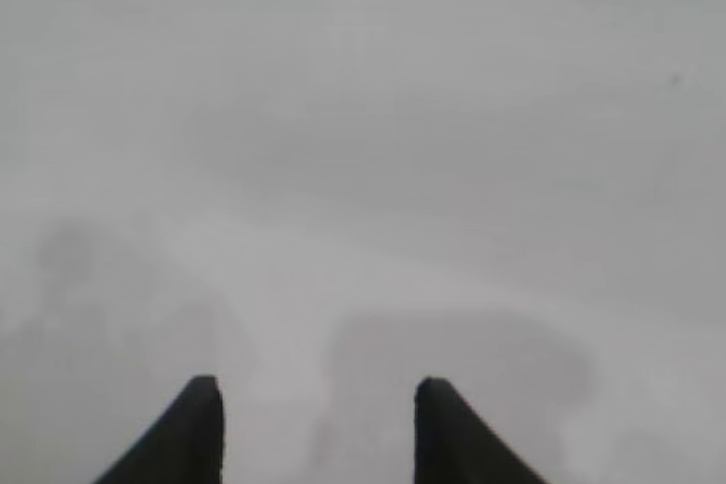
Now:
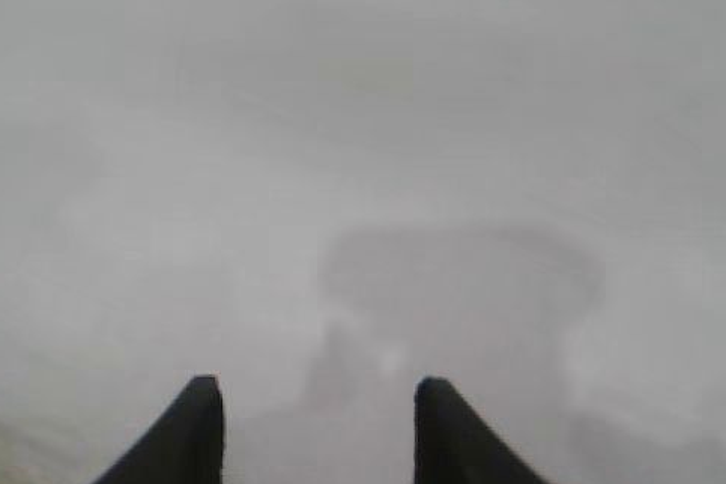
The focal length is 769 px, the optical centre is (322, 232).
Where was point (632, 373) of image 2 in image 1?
out of view
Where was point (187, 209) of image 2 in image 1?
[188, 329]
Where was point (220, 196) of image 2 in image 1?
[220, 316]
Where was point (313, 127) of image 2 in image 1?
[307, 251]
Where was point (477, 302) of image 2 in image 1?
hidden
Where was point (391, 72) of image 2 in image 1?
[379, 202]
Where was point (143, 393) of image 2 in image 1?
out of view
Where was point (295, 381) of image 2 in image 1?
out of view
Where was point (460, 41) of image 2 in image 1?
[442, 174]
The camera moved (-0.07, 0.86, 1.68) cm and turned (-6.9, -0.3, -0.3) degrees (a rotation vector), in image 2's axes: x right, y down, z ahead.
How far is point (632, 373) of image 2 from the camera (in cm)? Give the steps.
Same point in image 1: out of view, so can't triangulate
Depth: about 21.5 cm
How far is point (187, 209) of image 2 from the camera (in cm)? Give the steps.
Same point in image 1: (188, 329)
Lens distortion: small
Without the rotation = (188, 329) rotated by (6.9, 0.3, 0.3) degrees = (193, 235)
Parallax in y = 235 - 209 = 26 px
Pixels from centre = 235 - 232 = 3 px
Depth = (focal length * move down - pixels from centre * move ahead) / parallax = (769 * 0.86 - 3 * 1.68) / 26 = (661.34 - 5.04) / 26 = 656.3 / 26 = 25.2 cm
